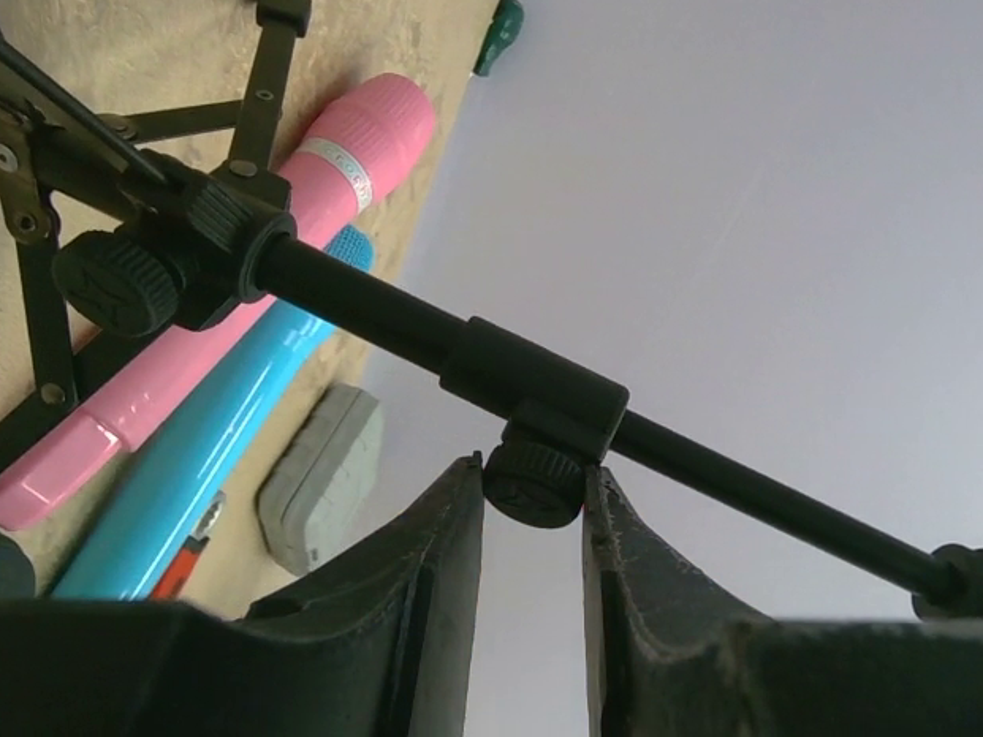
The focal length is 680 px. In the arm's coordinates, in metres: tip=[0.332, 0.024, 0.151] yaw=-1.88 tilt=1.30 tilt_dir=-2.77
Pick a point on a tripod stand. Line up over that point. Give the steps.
Tripod stand: pixel (201, 250)
Where the gripper would land: (175, 317)
Offset right in the picture: about 0.016 m
Offset up in the picture: about 0.001 m
Picture right, in the arm's axes = (cos(yaw), sin(yaw)) = (cos(-1.88), sin(-1.88)) = (-0.304, -0.953)
Picture up, in the arm's axes = (-sin(yaw), cos(yaw)) = (0.953, -0.304)
Move = offset right * picture right + offset up * picture up = 0.016 * (-0.304, -0.953) + 0.001 * (0.953, -0.304) = (-0.004, -0.016) m
Target = tip + move = (0.332, 0.024) + (-0.004, -0.016) = (0.328, 0.008) m
Length of the move = sqrt((-0.004)^2 + (-0.016)^2) = 0.016 m
Lined up already (within 0.02 m)? 0.016 < 0.02, so yes
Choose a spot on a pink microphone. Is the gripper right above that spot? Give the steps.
Pink microphone: pixel (369, 135)
Where the gripper would land: (175, 317)
Offset right in the picture: about 0.064 m
Offset up in the picture: about -0.156 m (measured in the arm's xy plane; from this camera angle, the point appears above the landing spot)
Picture right, in the arm's axes = (cos(yaw), sin(yaw)) = (cos(-1.88), sin(-1.88)) = (-0.304, -0.953)
Picture up, in the arm's axes = (-sin(yaw), cos(yaw)) = (0.953, -0.304)
Move = offset right * picture right + offset up * picture up = 0.064 * (-0.304, -0.953) + (-0.156) * (0.953, -0.304) = (-0.168, -0.014) m
Target = tip + move = (0.332, 0.024) + (-0.168, -0.014) = (0.164, 0.010) m
Length of the move = sqrt((-0.168)^2 + (-0.014)^2) = 0.169 m
Lined up (within 0.02 m)? 0.169 >= 0.02, so no
